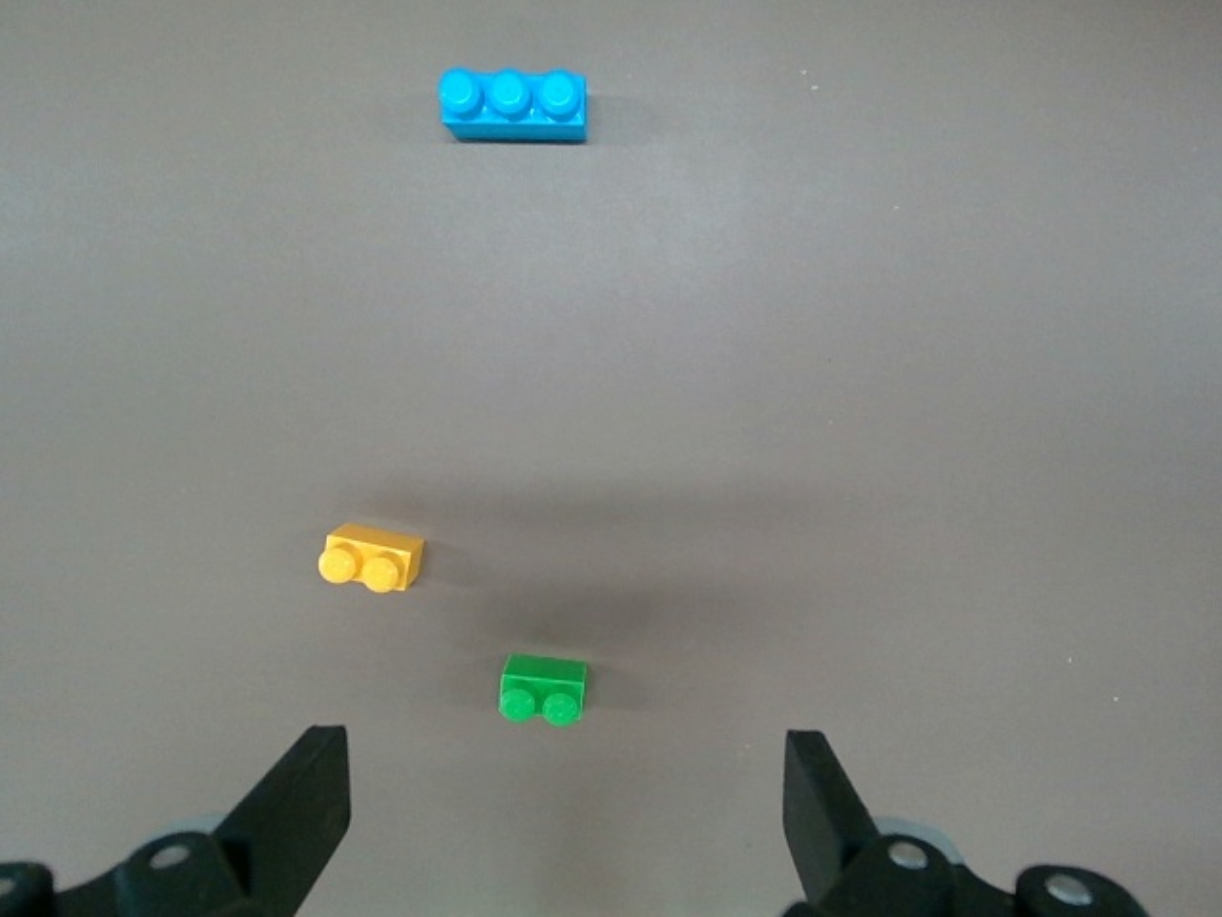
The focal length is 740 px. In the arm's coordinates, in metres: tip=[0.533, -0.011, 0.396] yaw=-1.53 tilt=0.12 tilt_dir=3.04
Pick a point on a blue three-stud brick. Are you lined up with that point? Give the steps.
Blue three-stud brick: at (485, 106)
Spot straight below the gripper: (612, 440)
Error right in the image ≈ -0.076 m
Error up in the image ≈ 0.226 m
Image right, in the arm's axes = (cos(yaw), sin(yaw)) = (cos(-1.53), sin(-1.53)) = (0.041, -0.999)
Image up, in the arm's axes = (-sin(yaw), cos(yaw)) = (0.999, 0.041)
Move = error right * image right + error up * image up = -0.076 * (0.041, -0.999) + 0.226 * (0.999, 0.041) = (0.223, 0.085) m
Target = tip + move = (0.533, -0.011) + (0.223, 0.085) = (0.756, 0.074) m
Distance to move = sqrt(0.223^2 + 0.085^2) = 0.239 m
Lined up (within 0.02 m)? 0.239 >= 0.02, so no
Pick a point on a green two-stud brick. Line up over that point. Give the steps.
Green two-stud brick: at (541, 686)
Spot straight below the gripper: (612, 440)
Error right in the image ≈ -0.055 m
Error up in the image ≈ -0.176 m
Image right, in the arm's axes = (cos(yaw), sin(yaw)) = (cos(-1.53), sin(-1.53)) = (0.041, -0.999)
Image up, in the arm's axes = (-sin(yaw), cos(yaw)) = (0.999, 0.041)
Move = error right * image right + error up * image up = -0.055 * (0.041, -0.999) + (-0.176) * (0.999, 0.041) = (-0.178, 0.048) m
Target = tip + move = (0.533, -0.011) + (-0.178, 0.048) = (0.355, 0.037) m
Distance to move = sqrt((-0.178)^2 + 0.048^2) = 0.184 m
Lined up to begin with (within 0.02 m)? 0.184 >= 0.02, so no
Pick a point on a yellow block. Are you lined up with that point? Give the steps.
Yellow block: at (379, 558)
Spot straight below the gripper: (612, 440)
Error right in the image ≈ -0.164 m
Error up in the image ≈ -0.072 m
Image right, in the arm's axes = (cos(yaw), sin(yaw)) = (cos(-1.53), sin(-1.53)) = (0.041, -0.999)
Image up, in the arm's axes = (-sin(yaw), cos(yaw)) = (0.999, 0.041)
Move = error right * image right + error up * image up = -0.164 * (0.041, -0.999) + (-0.072) * (0.999, 0.041) = (-0.079, 0.161) m
Target = tip + move = (0.533, -0.011) + (-0.079, 0.161) = (0.454, 0.150) m
Distance to move = sqrt((-0.079)^2 + 0.161^2) = 0.179 m
Lined up (within 0.02 m)? 0.179 >= 0.02, so no
